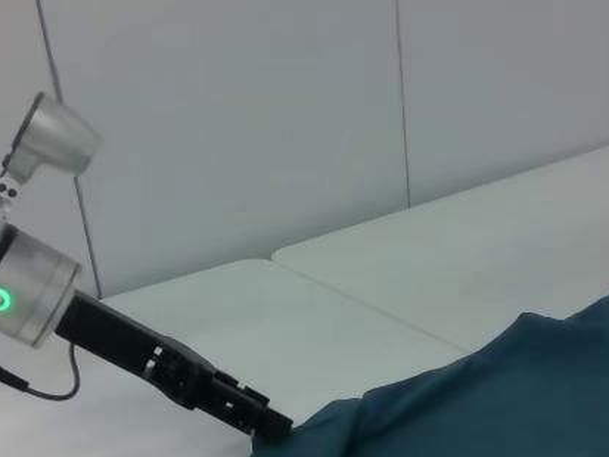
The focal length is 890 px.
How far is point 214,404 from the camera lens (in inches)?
20.06

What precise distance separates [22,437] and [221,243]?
0.371 m

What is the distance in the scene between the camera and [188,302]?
83.5 centimetres

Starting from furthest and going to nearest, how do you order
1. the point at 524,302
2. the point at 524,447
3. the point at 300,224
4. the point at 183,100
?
the point at 300,224, the point at 183,100, the point at 524,302, the point at 524,447

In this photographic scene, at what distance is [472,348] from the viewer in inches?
26.70

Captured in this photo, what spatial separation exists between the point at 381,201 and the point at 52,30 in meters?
0.422

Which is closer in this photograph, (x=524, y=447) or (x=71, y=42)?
(x=524, y=447)

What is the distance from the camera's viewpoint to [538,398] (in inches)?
23.19

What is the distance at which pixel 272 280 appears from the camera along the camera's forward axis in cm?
86.5

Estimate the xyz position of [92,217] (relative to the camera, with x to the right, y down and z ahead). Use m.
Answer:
(-0.208, -0.011, 0.871)

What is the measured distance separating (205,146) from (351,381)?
0.355 meters

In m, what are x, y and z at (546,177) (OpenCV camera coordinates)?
(0.291, -0.061, 1.095)

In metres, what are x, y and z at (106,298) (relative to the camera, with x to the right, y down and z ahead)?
(-0.195, 0.069, 0.876)

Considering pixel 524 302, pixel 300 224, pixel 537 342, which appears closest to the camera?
pixel 537 342

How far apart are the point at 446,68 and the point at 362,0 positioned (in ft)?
0.464

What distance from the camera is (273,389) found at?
2.128ft

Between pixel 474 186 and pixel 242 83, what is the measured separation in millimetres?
350

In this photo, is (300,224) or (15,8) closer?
(15,8)

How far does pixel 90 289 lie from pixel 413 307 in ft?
1.092

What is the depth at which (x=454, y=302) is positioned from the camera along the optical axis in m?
0.763

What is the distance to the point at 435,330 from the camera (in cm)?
71.5

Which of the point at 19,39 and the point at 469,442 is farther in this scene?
the point at 19,39

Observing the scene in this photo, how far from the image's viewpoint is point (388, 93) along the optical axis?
100.9cm
